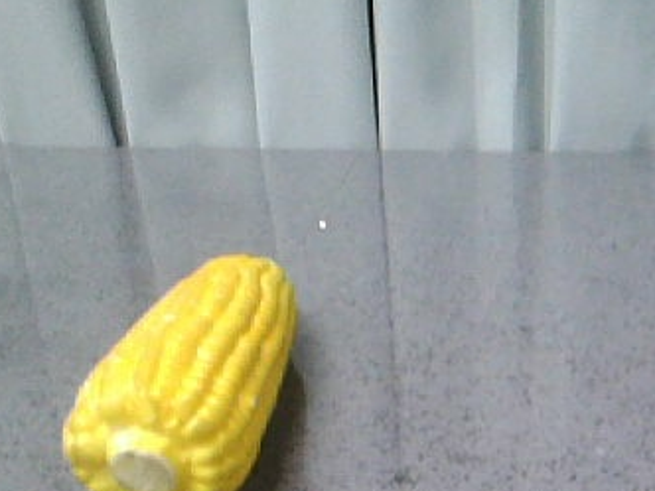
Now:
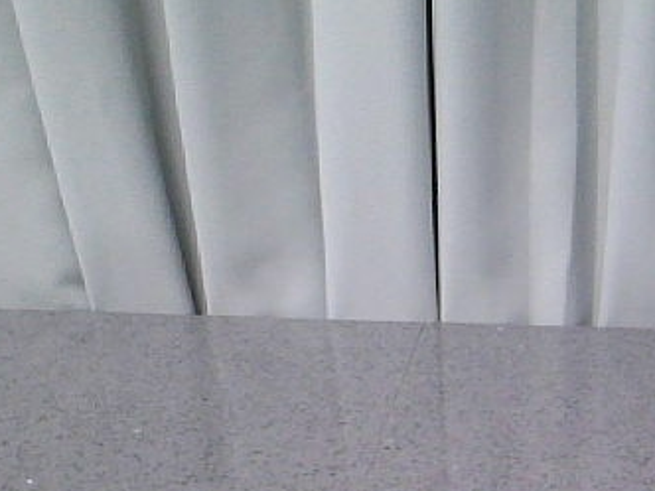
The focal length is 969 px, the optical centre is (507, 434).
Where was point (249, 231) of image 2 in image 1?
[172, 49]
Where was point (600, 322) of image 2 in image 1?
[551, 146]
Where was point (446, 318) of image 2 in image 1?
[387, 145]
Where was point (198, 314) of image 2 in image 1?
[118, 146]
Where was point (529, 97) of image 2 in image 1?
out of view
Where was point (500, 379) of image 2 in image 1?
[444, 185]
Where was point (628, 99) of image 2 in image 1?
out of view
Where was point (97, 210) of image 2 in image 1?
[5, 24]
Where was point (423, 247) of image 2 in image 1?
[360, 63]
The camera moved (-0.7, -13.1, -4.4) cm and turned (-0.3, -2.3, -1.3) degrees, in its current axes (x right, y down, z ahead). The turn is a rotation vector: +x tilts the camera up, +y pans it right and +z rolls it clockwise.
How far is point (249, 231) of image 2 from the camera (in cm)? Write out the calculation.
In image 1: (172, 49)
Lens distortion: small
With the camera's turn undone = (172, 49) rotated by (0.3, 2.3, 1.3) degrees = (223, 41)
Shift in y = 41 - 231 = -190 px
Pixels from centre = 41 - 434 = -393 px
Depth = (focal length · move down - pixels from centre · move ahead) / shift = (969 · (-13.1) - (-393) · (-4.4)) / (-190) = (-12693.9 - 1729.2) / (-190) = -14423.1 / (-190) = 75.9 cm
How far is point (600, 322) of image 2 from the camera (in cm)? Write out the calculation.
In image 1: (551, 146)
Lens distortion: small
With the camera's turn undone = (551, 146) rotated by (0.3, 2.3, 1.3) degrees = (597, 141)
Shift in y = 141 - 322 = -181 px
Pixels from centre = 141 - 434 = -293 px
Depth = (focal length · move down - pixels from centre · move ahead) / shift = (969 · (-13.1) - (-293) · (-4.4)) / (-181) = (-12693.9 - 1289.2) / (-181) = -13983.1 / (-181) = 77.3 cm
